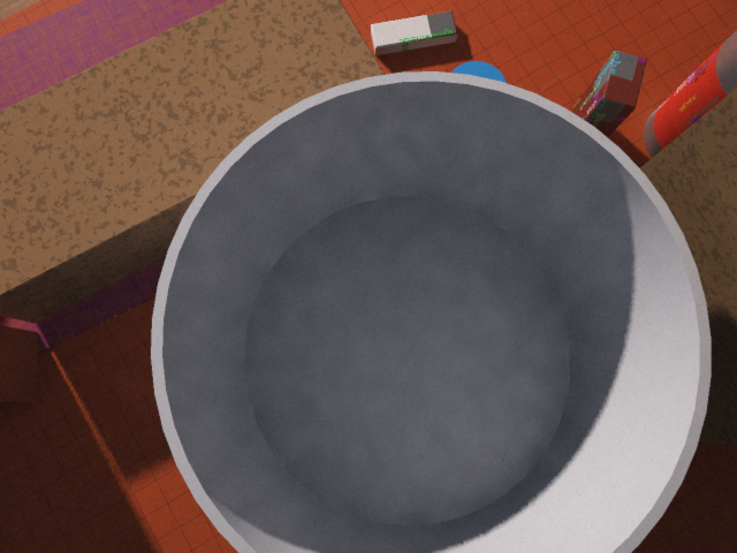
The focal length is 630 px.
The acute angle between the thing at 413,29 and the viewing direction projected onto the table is 78°.
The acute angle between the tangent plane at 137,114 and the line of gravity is 90°.
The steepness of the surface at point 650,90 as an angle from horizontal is 0°.
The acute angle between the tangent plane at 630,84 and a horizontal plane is 0°.
